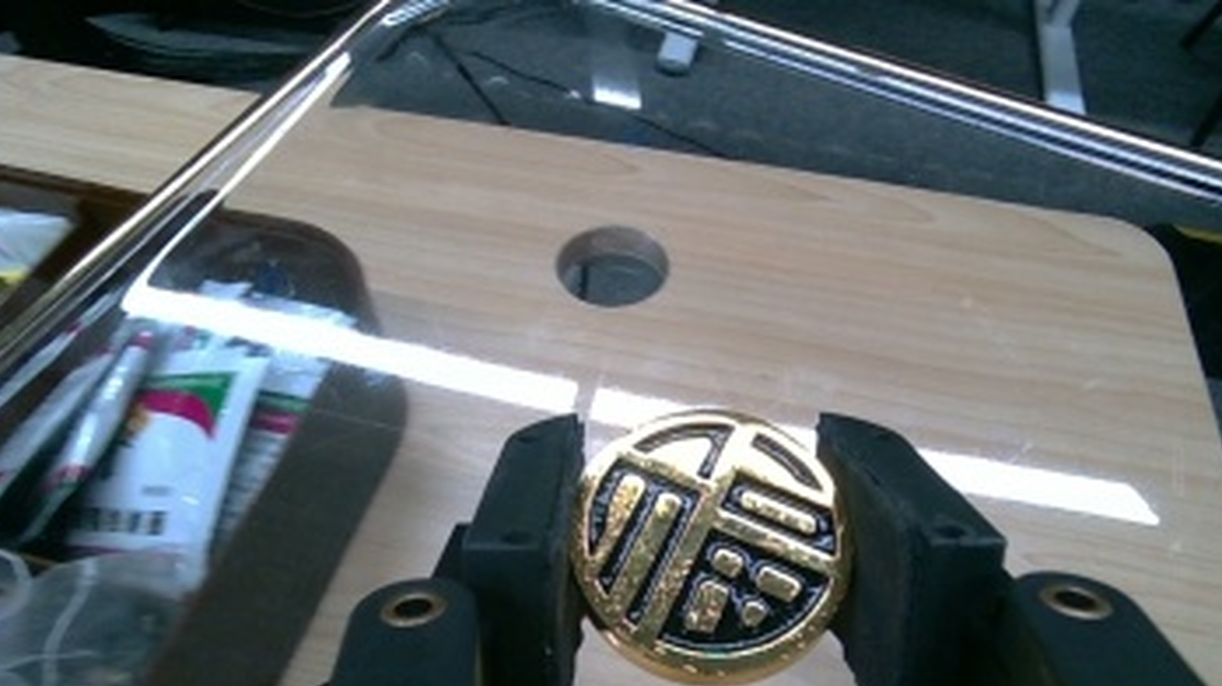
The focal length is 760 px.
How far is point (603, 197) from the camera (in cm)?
36.5
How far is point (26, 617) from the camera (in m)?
0.19
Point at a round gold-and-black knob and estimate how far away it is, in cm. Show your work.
Pixel: (712, 544)
Opposite edges: (710, 411), (710, 680)
Apparent span = 680 - 411 = 269 px
Physical span ≈ 3.1 cm
Depth = focal length * physical span / apparent span = 760 * 3.1 / 269 = 8.8 cm
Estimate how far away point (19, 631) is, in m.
0.19
